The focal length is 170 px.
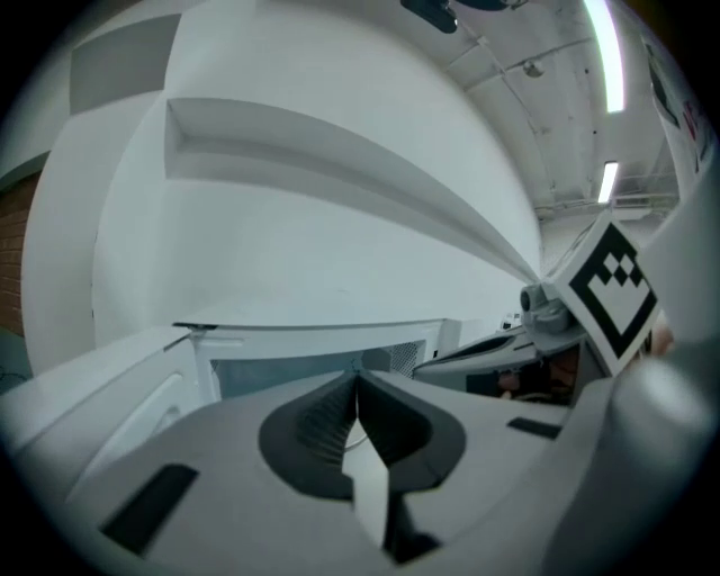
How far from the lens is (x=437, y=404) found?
0.200 ft

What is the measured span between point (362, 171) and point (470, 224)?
713 mm

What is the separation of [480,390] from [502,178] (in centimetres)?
174.6

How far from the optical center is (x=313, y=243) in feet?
1.591

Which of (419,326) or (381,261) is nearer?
(419,326)

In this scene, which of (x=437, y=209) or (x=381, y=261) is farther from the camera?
(x=437, y=209)

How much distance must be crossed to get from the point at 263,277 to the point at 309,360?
0.251 meters

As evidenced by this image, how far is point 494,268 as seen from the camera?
46.82 inches

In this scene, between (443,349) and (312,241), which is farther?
(312,241)

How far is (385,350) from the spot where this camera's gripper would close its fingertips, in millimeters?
244

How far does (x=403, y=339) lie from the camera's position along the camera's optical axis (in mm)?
224

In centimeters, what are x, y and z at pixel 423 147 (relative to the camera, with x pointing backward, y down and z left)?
(-49.2, -51.0, -23.1)

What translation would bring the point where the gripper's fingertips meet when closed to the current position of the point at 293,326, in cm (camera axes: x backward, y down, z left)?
(-4.1, -1.7, 7.0)

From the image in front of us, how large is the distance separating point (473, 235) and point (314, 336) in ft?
3.916

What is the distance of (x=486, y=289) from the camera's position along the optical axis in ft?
3.627

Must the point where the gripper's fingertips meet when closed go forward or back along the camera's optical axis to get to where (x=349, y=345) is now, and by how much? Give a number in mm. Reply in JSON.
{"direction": "forward", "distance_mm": 72}

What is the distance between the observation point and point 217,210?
0.348 meters

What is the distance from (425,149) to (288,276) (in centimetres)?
65.3

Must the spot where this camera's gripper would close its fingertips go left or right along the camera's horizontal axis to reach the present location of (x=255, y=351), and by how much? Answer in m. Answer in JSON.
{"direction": "left", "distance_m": 0.101}

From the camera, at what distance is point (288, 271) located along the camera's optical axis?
45.3 centimetres

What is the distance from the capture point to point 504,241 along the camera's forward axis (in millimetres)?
1004

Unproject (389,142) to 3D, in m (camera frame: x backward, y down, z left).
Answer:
(-0.417, -0.442, -0.090)

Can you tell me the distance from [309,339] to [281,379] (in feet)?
0.970

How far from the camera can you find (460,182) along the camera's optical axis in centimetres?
61.6

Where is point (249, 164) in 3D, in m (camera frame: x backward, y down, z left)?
(-0.373, -0.355, 0.318)

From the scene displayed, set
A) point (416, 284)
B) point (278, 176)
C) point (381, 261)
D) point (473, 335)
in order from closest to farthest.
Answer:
1. point (473, 335)
2. point (278, 176)
3. point (381, 261)
4. point (416, 284)

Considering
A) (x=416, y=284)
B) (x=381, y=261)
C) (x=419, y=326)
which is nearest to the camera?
(x=419, y=326)
